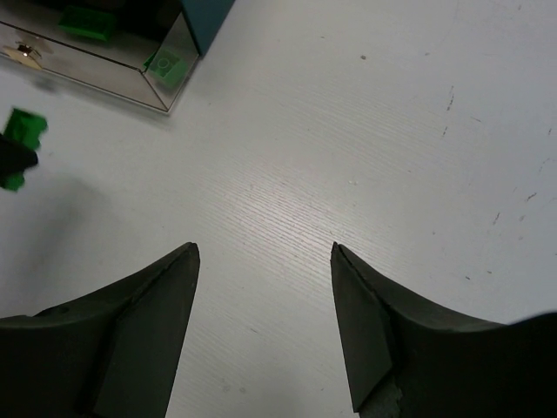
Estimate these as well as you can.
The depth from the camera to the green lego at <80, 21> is forty-one centimetres.
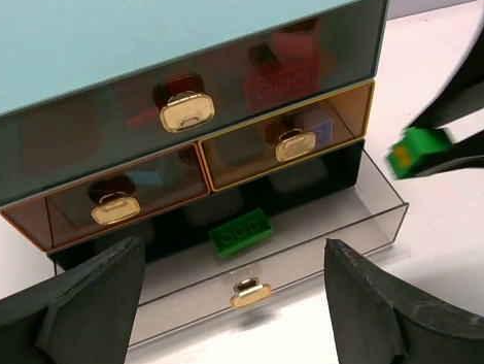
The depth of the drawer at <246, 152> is thirty-six centimetres.
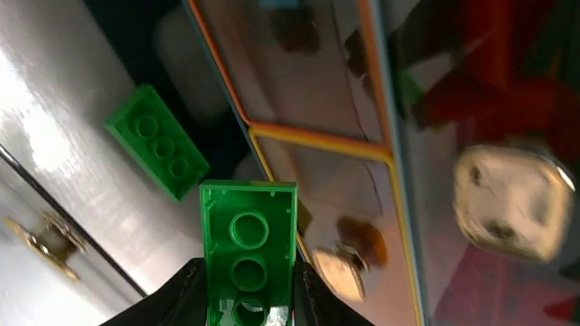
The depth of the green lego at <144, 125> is twenty-three centimetres.
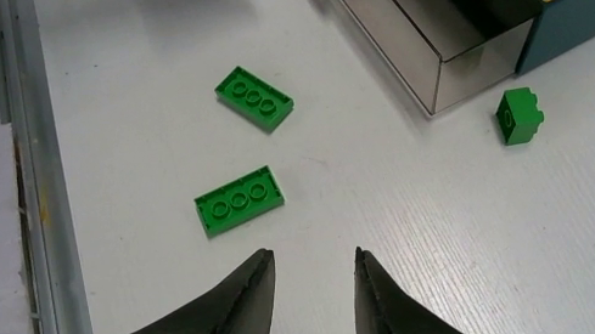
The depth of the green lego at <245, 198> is thirty-seven centimetres.
